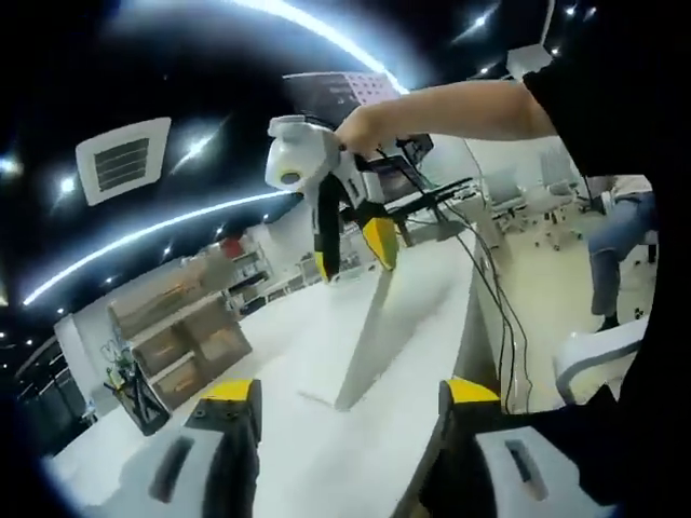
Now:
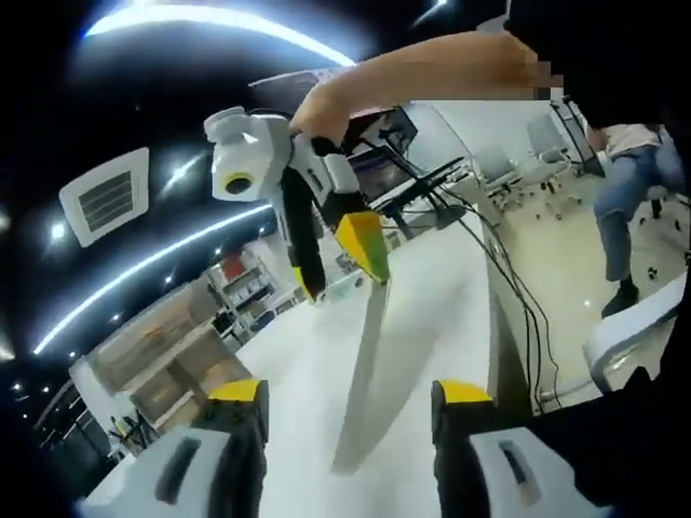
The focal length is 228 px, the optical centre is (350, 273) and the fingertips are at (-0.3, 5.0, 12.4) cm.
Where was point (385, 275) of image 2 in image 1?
[393, 268]
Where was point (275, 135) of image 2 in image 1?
[328, 146]
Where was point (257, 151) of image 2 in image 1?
[311, 155]
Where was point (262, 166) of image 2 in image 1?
[312, 168]
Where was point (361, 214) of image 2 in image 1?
[384, 220]
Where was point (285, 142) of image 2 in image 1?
[333, 153]
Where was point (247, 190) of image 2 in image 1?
[294, 183]
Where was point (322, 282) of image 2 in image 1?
[337, 268]
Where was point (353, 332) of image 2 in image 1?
[359, 310]
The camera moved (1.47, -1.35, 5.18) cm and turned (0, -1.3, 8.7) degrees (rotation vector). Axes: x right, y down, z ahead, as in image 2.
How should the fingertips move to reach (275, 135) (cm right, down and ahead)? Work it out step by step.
Same point in image 1: (328, 146)
Lens distortion: too large to triangulate
Depth by eye ≈ 15.2 cm
Right of the camera ≈ -6.0 cm
Down from the camera ≈ -11.1 cm
From the fingertips = (right, down, depth) − fingertips = (-6.0, -11.1, 15.2) − (-0.3, 5.0, 12.4) = (-5.7, -16.1, 2.8) cm
Would the fingertips close on that exact spot? no
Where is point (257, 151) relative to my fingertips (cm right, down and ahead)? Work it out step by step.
Same point in image 1: (311, 155)
Lens distortion: too large to triangulate
Depth by eye ≈ 14.7 cm
Right of the camera ≈ -7.2 cm
Down from the camera ≈ -9.4 cm
From the fingertips = (right, down, depth) − fingertips = (-7.2, -9.4, 14.7) − (-0.3, 5.0, 12.4) = (-6.9, -14.4, 2.3) cm
Would the fingertips close on that exact spot? no
